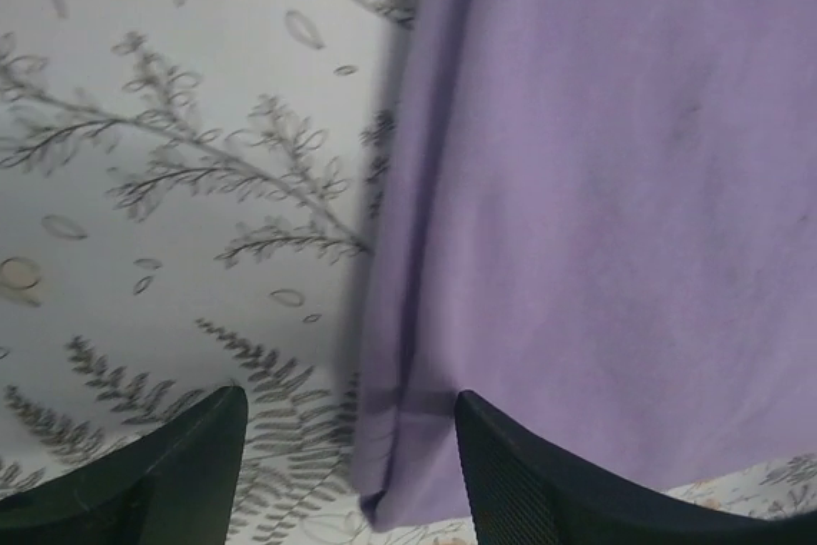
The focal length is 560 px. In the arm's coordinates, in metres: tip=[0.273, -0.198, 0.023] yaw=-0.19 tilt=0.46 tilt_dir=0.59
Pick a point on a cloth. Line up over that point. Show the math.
Cloth: pixel (598, 256)
Where the gripper would land: (333, 378)
Gap right in the image ≈ 0.063 m
Gap up in the image ≈ 0.037 m
Image right, in the arm's axes = (cos(yaw), sin(yaw)) = (cos(-0.19), sin(-0.19)) = (0.982, -0.189)
Image up, in the arm's axes = (-sin(yaw), cos(yaw)) = (0.189, 0.982)
Move = gap right · image right + gap up · image up = 0.063 · (0.982, -0.189) + 0.037 · (0.189, 0.982) = (0.069, 0.024) m
Target = tip + move = (0.273, -0.198) + (0.069, 0.024) = (0.342, -0.174) m
Length of the move = √(0.069² + 0.024²) = 0.073 m
Already lined up (within 0.02 m)? 0.073 ≥ 0.02, so no
